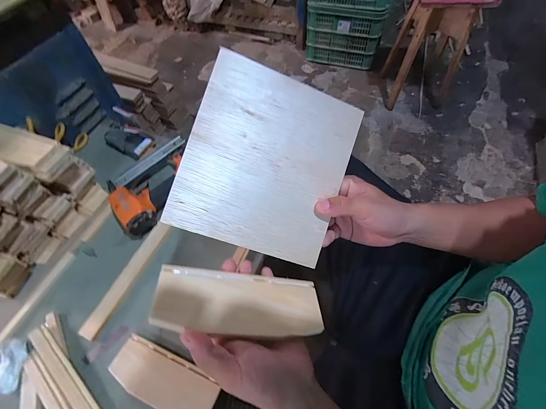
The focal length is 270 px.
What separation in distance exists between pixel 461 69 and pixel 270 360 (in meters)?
1.768

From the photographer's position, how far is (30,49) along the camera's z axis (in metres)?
0.622

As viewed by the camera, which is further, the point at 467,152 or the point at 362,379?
the point at 467,152

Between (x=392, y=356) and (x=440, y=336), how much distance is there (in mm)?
92

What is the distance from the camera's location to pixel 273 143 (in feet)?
1.047

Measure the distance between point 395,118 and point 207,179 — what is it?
1.308 m

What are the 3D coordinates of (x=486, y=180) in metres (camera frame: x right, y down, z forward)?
(0.911, -0.101, 1.141)

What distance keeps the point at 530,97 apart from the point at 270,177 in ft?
5.660

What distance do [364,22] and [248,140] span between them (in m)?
1.417

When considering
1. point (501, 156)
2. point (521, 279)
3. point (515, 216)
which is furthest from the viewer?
point (501, 156)

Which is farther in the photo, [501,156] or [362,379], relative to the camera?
[501,156]

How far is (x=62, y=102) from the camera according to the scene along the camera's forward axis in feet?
2.385

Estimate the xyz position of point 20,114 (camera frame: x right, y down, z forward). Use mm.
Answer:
(-621, -222, 656)

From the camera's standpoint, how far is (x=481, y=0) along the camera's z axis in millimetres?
958

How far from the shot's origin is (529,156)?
3.886 feet

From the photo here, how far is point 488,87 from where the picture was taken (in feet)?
4.563

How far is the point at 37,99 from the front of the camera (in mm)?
668

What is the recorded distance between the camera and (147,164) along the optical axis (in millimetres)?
623

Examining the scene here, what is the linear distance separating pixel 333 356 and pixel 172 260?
0.346m

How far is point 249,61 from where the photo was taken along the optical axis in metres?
0.310

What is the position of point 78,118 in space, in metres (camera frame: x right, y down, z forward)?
(-0.571, -0.251, 0.782)

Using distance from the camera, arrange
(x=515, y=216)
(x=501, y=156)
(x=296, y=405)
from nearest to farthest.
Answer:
1. (x=296, y=405)
2. (x=515, y=216)
3. (x=501, y=156)

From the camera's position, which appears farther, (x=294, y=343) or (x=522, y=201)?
(x=522, y=201)
